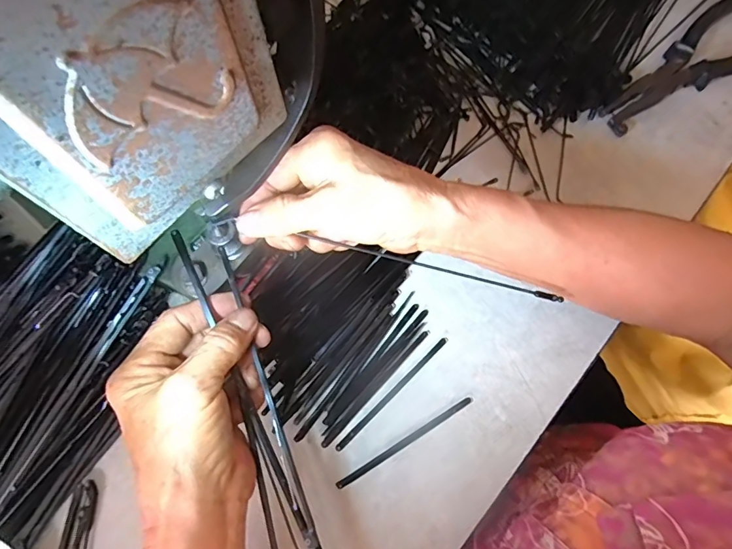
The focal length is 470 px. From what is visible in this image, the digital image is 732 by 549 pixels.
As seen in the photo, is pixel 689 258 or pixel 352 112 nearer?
pixel 689 258

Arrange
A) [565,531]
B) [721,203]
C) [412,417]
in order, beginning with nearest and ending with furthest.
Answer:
[565,531]
[412,417]
[721,203]

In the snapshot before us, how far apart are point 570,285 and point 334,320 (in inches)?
5.88

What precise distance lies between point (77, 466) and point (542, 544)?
0.273 metres

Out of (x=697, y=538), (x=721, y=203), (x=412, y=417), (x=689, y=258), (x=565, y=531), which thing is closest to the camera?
(x=697, y=538)

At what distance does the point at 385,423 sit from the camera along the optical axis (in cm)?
30.2

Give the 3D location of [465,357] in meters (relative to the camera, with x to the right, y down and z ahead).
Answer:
(0.067, 0.056, 0.312)

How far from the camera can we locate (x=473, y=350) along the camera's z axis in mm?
313

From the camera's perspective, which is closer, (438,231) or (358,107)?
(438,231)

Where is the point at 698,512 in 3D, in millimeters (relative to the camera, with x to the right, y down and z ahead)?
(136, 97, 190)

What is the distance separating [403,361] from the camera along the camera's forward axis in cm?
31.6

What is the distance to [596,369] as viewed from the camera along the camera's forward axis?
0.534 m

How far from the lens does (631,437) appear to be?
24.9 cm

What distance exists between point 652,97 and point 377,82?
0.719 ft

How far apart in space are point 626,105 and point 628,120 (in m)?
0.013

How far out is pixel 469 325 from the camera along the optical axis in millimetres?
318

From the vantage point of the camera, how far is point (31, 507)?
0.275 m

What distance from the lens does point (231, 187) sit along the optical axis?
252 mm

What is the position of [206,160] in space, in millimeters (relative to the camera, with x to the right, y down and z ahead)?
(-58, -42, 171)

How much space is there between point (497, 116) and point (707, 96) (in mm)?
174

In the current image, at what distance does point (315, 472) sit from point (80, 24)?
262mm

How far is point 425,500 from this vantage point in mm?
288
